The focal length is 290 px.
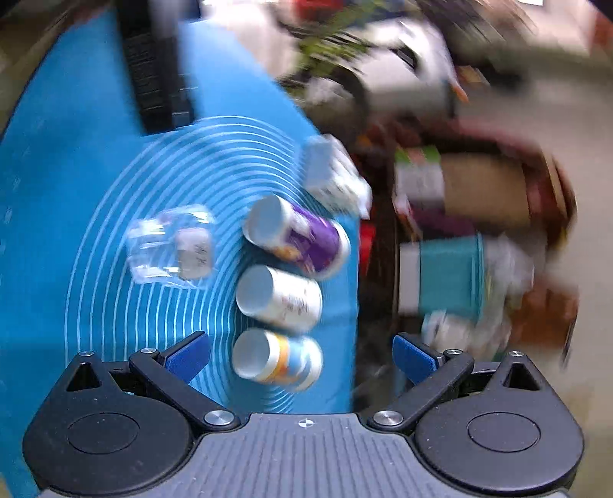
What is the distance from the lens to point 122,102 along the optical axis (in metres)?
0.172

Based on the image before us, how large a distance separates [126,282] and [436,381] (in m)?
0.218

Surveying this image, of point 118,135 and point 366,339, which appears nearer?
point 118,135

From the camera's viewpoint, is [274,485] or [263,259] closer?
[274,485]

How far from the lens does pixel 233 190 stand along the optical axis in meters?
0.313

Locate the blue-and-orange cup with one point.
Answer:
[278, 358]

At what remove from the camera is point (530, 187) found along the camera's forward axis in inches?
35.60

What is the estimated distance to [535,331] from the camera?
2.968 ft

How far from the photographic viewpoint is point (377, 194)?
1138 millimetres

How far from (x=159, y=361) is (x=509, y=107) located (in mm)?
1825

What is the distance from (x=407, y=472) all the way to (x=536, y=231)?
147.5 cm

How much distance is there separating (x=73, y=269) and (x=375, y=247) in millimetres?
1075

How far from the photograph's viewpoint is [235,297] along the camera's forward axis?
30.7cm

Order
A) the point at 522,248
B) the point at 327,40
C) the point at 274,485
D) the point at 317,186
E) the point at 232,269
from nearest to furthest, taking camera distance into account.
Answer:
1. the point at 274,485
2. the point at 232,269
3. the point at 317,186
4. the point at 327,40
5. the point at 522,248

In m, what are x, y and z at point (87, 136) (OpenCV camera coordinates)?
(-0.164, -0.099, 0.150)

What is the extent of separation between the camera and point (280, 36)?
1152mm

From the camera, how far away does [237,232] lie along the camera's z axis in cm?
31.8

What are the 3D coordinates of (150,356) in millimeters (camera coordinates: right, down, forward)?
(-53, 30, 84)
